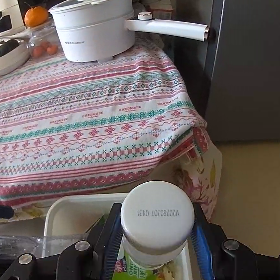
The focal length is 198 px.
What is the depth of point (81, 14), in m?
0.338
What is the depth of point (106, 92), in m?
0.381
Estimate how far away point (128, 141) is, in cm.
29.2
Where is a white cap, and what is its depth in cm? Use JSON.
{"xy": [157, 218], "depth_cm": 10.0}
